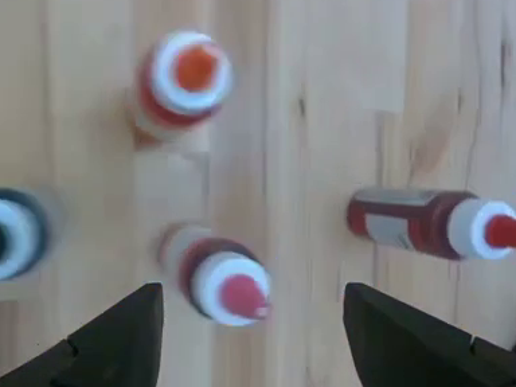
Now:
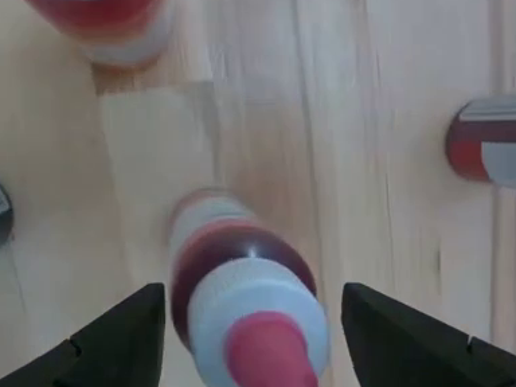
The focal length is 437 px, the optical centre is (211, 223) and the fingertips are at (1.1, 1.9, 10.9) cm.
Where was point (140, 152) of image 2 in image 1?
[156, 193]
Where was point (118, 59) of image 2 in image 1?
[155, 133]
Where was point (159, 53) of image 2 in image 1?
[179, 134]
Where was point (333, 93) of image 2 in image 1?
[282, 170]
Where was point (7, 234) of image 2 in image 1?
[60, 236]
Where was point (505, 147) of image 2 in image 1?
[378, 218]
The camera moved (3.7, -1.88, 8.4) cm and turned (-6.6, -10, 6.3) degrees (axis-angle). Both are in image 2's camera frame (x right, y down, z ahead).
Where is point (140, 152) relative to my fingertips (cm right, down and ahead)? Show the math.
In image 1: (156, 193)
Lens distortion: small
Corrected for the turn = (156, 193) rotated by (6.6, 10, -6.3) degrees = (227, 144)
Disparity in x = 227 - 140 = 87 px
Pixels from centre = 227 - 211 = 16 px
Depth = (focal length × move right - pixels from centre × move ahead) / disparity = (437 × 3.7 - 16 × 8.4) / 87 = (1616.9 - 134.4) / 87 = 1482.5 / 87 = 17.0 cm
Right of the camera = (x - centre x) × depth / focal length = (140 - 211) × 17.0 / 437 = -2.8 cm
Down from the camera = (y - centre y) × depth / focal length = (152 - 223) × 17.0 / 437 = -2.8 cm
Offset = (right, down, depth) - fingertips = (-2.8, -2.8, 17.0) - (1.1, 1.9, 10.9) = (-3.9, -4.7, 6.1) cm
Would closing now pinch that exact spot? no
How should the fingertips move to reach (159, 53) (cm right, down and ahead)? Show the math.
In image 1: (179, 134)
Lens distortion: small
Corrected for the turn = (179, 134) rotated by (6.6, 10, -6.3) degrees = (243, 80)
Disparity in x = 243 - 159 = 84 px
Pixels from centre = 243 - 211 = 32 px
Depth = (focal length × move right - pixels from centre × move ahead) / disparity = (437 × 3.7 - 32 × 8.4) / 84 = (1616.9 - 268.8) / 84 = 1348.1 / 84 = 16.0 cm
Right of the camera = (x - centre x) × depth / focal length = (159 - 211) × 16.0 / 437 = -1.9 cm
Down from the camera = (y - centre y) × depth / focal length = (53 - 223) × 16.0 / 437 = -6.2 cm
Offset = (right, down, depth) - fingertips = (-1.9, -6.2, 16.0) - (1.1, 1.9, 10.9) = (-3.0, -8.1, 5.1) cm
Would closing now pinch that exact spot? no
